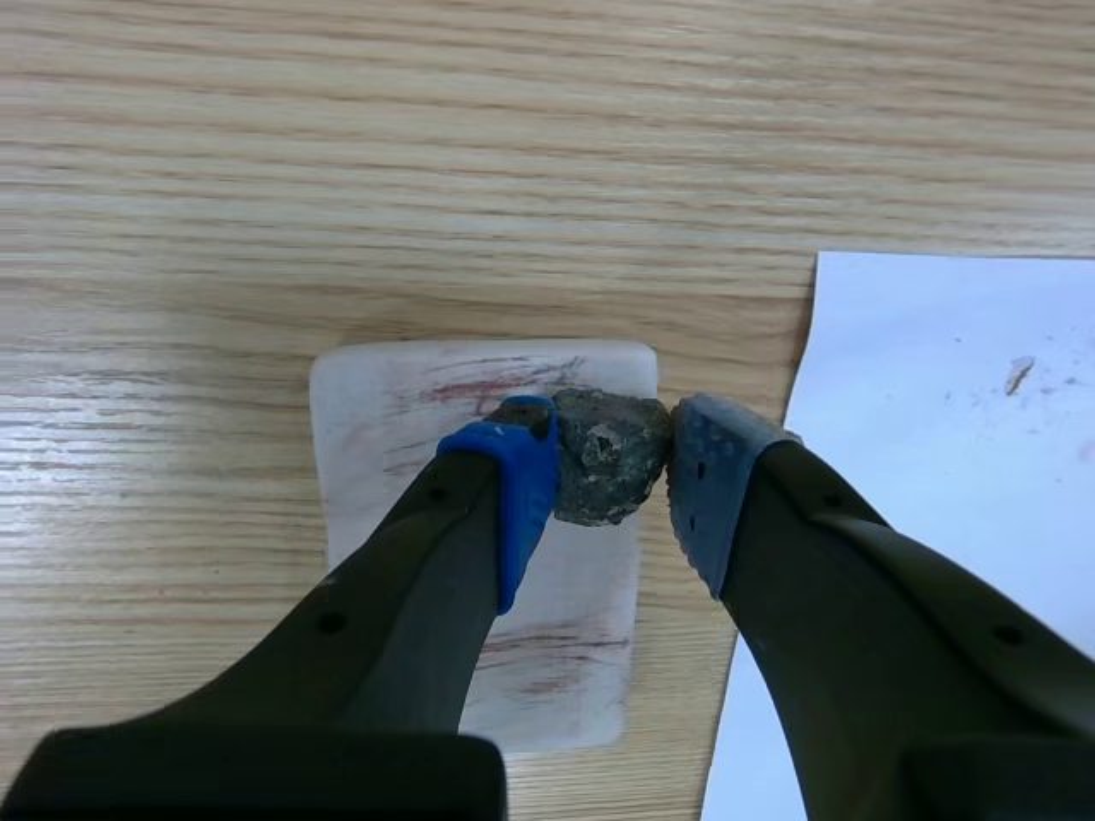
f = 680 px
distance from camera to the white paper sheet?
144 mm
